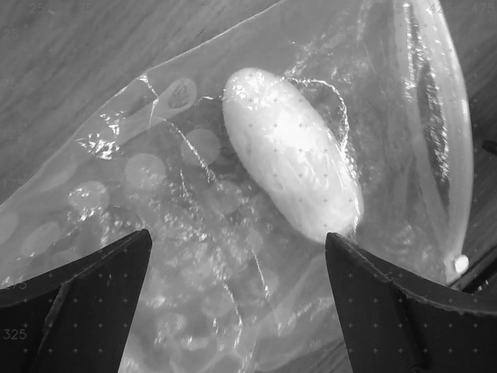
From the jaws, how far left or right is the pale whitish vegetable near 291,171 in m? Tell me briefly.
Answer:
About 0.030 metres right.
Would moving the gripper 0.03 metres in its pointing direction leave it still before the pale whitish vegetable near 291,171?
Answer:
Yes
